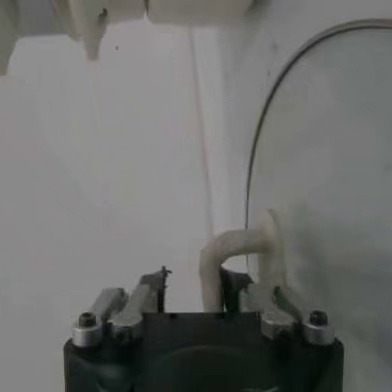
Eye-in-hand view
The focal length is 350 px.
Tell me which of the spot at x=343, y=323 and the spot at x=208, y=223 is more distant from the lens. spot at x=208, y=223
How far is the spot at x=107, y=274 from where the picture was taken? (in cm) 52.4
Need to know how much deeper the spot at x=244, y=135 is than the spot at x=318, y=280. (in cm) 12.2
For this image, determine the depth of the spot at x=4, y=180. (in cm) 51.4
